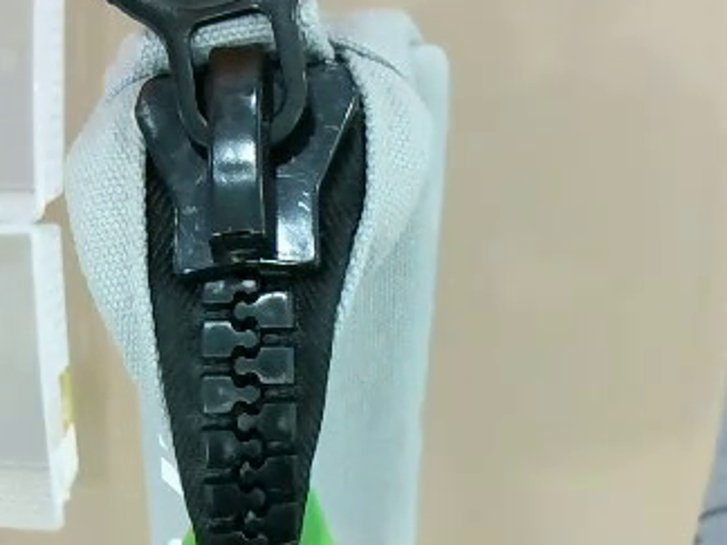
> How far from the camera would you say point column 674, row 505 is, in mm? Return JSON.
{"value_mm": 603}
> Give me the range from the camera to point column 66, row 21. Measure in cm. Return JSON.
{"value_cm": 51.7}
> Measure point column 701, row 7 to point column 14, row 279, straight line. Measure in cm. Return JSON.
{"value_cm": 53.1}
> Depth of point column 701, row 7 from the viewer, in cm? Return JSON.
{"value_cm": 53.2}
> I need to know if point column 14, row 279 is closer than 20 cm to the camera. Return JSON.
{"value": false}
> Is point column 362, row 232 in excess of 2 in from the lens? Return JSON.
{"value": true}
